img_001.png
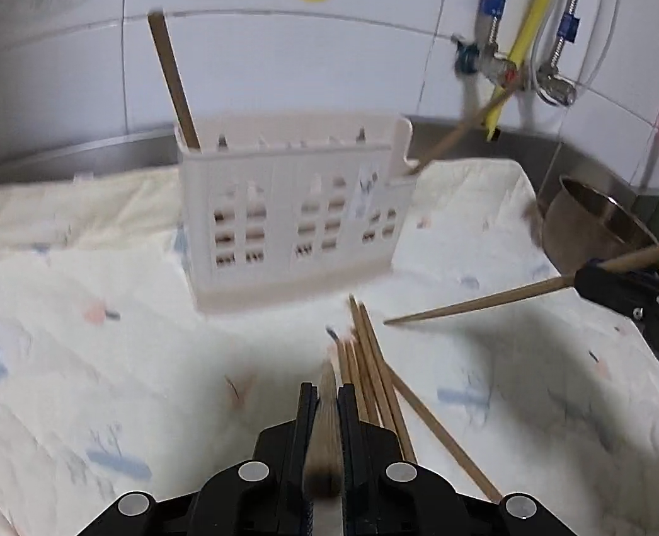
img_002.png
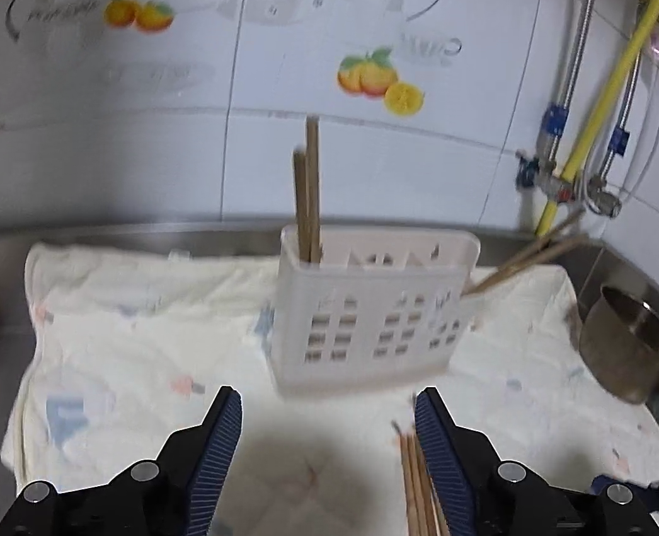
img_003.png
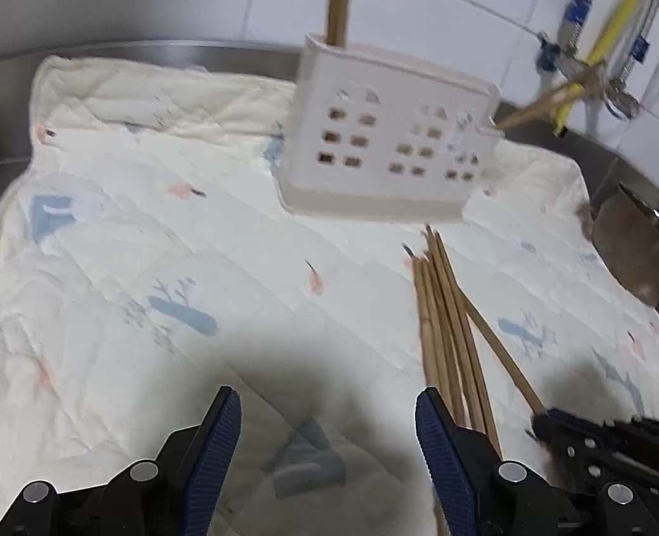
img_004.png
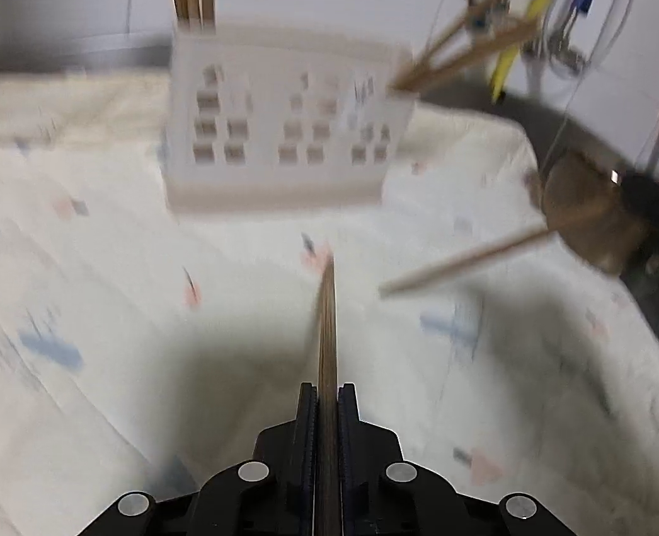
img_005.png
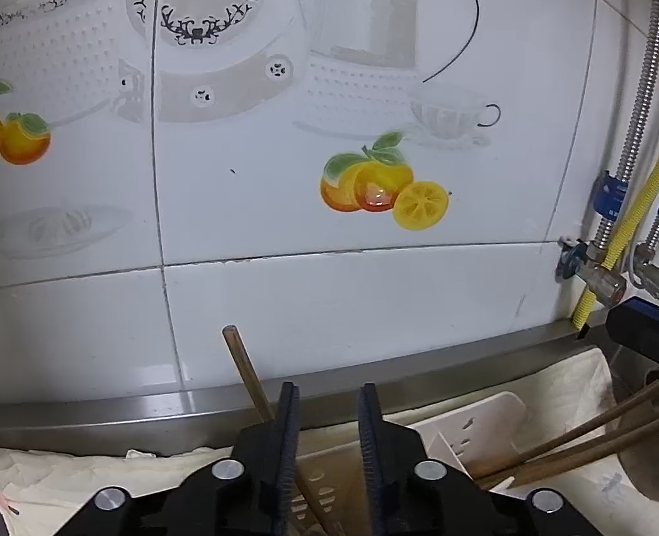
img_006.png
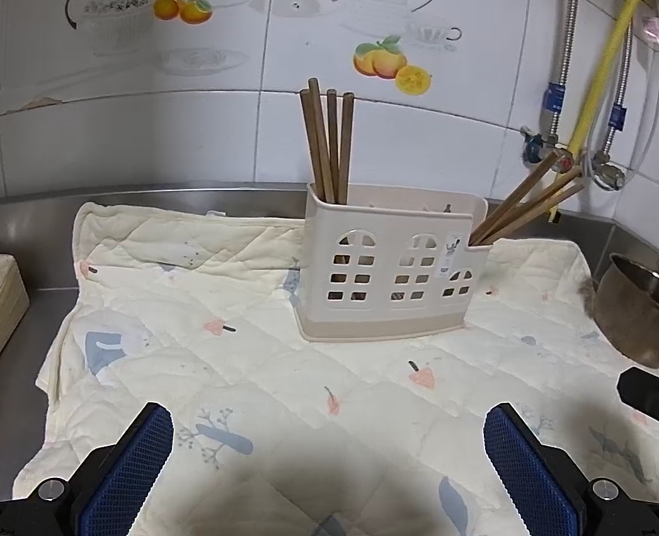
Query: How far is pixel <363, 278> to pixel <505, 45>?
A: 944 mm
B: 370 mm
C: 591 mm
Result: B
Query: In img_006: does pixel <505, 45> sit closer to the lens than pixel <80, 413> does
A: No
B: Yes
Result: A
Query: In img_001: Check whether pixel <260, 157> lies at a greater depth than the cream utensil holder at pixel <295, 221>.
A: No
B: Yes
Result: A
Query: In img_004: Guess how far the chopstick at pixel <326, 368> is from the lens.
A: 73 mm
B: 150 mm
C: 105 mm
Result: B
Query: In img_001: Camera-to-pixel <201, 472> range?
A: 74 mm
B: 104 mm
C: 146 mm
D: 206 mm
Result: D
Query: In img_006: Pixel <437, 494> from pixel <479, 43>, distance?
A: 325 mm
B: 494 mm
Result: B
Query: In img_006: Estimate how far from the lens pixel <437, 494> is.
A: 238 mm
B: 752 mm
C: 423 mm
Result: A
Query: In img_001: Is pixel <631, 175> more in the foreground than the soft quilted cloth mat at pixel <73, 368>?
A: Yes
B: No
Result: B
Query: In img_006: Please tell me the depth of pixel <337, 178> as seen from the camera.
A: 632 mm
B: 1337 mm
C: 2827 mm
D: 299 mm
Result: D
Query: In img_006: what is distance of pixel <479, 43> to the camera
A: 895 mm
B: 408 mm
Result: B
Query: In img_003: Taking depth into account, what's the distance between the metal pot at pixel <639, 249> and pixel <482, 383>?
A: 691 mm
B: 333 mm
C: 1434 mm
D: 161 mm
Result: B
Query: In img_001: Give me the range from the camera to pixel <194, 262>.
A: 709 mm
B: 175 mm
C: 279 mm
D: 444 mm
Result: C
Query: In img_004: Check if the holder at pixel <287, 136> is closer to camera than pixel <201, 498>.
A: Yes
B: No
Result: B
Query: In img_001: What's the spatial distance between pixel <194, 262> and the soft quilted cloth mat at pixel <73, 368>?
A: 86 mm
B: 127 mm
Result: B
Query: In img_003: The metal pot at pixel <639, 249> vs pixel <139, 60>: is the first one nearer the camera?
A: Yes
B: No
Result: B
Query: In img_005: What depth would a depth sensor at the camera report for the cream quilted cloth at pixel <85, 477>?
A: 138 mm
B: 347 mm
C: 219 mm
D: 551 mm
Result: C
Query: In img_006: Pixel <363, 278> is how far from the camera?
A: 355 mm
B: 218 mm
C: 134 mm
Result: A
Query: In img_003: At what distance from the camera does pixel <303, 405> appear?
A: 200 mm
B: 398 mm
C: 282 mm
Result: A
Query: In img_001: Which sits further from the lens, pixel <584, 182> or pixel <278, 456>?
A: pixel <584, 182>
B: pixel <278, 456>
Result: A
